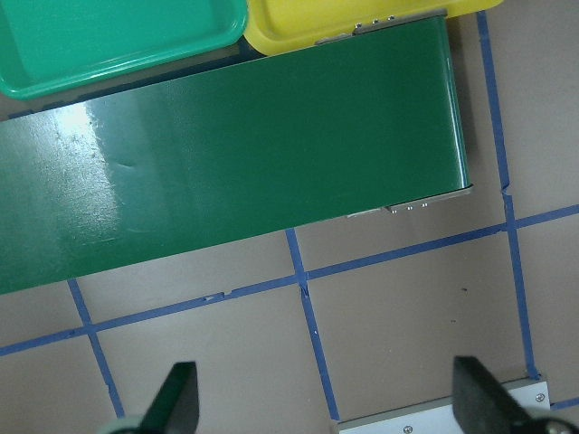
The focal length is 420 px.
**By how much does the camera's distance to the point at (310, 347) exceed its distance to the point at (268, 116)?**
12.2 cm

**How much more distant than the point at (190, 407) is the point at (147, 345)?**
34.5 cm

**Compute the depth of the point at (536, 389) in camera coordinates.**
49.7 cm

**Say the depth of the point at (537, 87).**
43.3 cm

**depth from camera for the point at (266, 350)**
48.5 cm

